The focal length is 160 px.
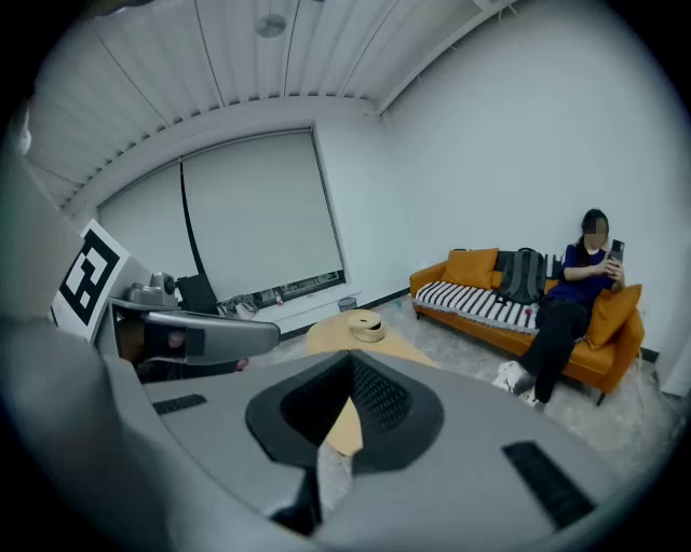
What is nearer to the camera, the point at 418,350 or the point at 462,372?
the point at 418,350

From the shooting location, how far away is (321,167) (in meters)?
1.827

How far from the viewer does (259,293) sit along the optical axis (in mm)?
1908

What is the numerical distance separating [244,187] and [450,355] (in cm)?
271.1

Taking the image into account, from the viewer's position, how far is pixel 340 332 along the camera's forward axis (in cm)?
97.3

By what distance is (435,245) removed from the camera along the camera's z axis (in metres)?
1.825

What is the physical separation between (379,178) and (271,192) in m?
1.386

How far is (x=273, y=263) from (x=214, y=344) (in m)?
1.969

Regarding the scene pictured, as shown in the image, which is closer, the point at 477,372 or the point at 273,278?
the point at 477,372

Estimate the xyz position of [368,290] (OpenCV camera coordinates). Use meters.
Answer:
(0.226, 0.231, 2.098)

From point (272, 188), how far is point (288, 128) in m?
0.893

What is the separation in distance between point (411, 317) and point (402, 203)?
4.979 feet

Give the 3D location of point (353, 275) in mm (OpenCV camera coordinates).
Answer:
(27, 31, 2006)

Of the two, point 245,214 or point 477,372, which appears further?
point 245,214

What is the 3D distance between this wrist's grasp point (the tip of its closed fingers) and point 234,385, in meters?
0.069

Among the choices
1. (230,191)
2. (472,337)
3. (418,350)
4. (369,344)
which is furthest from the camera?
(230,191)

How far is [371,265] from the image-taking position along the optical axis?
2.067 m

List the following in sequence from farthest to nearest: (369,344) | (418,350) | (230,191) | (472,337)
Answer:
(230,191) > (472,337) > (369,344) > (418,350)

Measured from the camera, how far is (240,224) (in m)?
1.667

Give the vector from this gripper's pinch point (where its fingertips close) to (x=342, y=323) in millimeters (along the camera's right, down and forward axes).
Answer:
(-51, 292, 957)

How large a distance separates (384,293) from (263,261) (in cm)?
161.2

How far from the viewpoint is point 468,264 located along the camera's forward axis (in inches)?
50.85

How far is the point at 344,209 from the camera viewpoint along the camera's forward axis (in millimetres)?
1870

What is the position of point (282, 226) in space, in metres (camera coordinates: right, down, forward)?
(-0.831, -0.555, 1.824)

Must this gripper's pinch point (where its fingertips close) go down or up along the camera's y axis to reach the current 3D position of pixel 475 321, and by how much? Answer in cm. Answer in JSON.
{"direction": "down", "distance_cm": 27.6}

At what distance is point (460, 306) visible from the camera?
40.88 inches

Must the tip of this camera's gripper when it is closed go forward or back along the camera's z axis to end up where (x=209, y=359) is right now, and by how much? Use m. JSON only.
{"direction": "back", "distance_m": 0.036}
